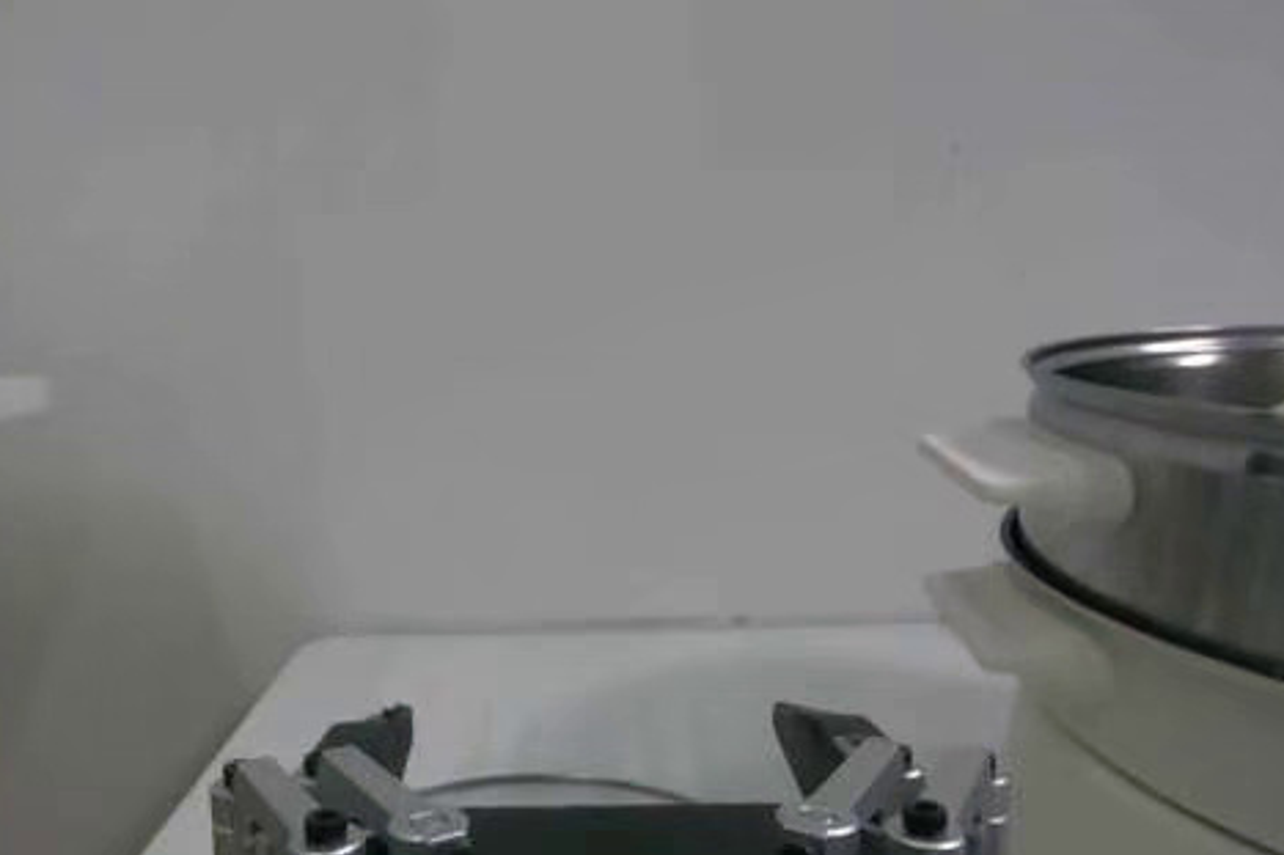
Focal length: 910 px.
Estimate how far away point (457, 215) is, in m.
0.608
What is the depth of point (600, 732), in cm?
53.2
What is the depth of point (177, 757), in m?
0.744
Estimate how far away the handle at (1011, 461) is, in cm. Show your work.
Real span: about 7.8 cm
Endpoints: (921, 440), (1130, 490)
Span in pixels = sqrt((1130 - 921)^2 + (490 - 440)^2) = 215 px
Distance from the camera = focal length * real span / span in pixels = 910 * 7.8 / 215 = 33.0 cm
